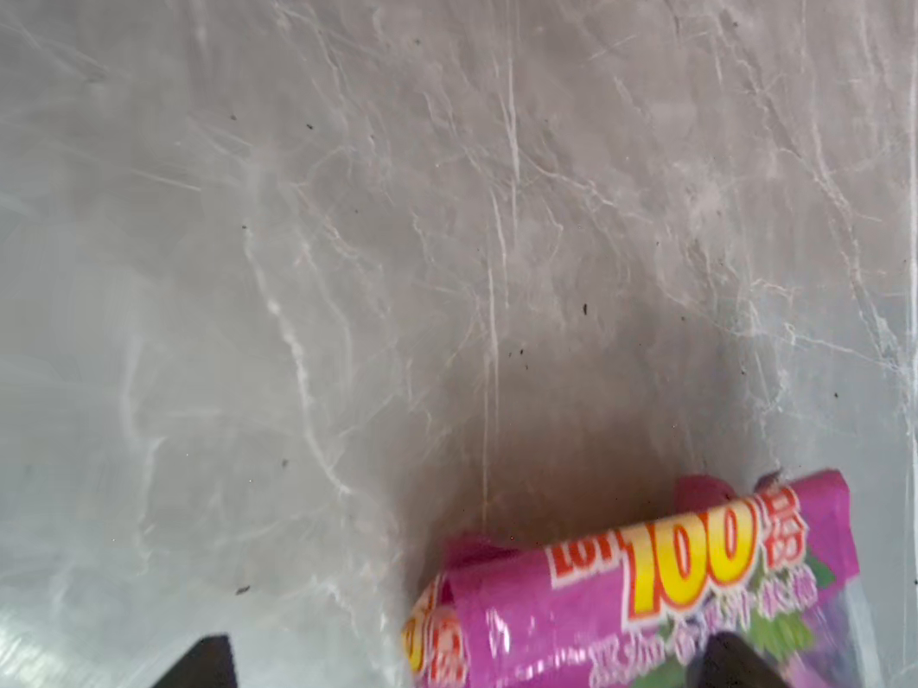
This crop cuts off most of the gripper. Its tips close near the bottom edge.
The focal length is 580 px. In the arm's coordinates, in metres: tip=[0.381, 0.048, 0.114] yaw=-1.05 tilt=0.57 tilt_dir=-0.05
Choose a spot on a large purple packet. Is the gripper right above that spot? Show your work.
Large purple packet: at (557, 637)
Where the gripper would land: (362, 508)
Offset right in the picture ≈ 0.037 m
Offset up in the picture ≈ -0.018 m
Picture right, in the arm's axes = (cos(yaw), sin(yaw)) = (cos(-1.05), sin(-1.05)) = (0.498, -0.867)
Picture up, in the arm's axes = (-sin(yaw), cos(yaw)) = (0.867, 0.498)
Move = offset right * picture right + offset up * picture up = 0.037 * (0.498, -0.867) + (-0.018) * (0.867, 0.498) = (0.003, -0.041) m
Target = tip + move = (0.381, 0.048) + (0.003, -0.041) = (0.384, 0.007) m
Length of the move = sqrt(0.003^2 + (-0.041)^2) = 0.041 m
Lined up (within 0.02 m)? 0.041 >= 0.02, so no
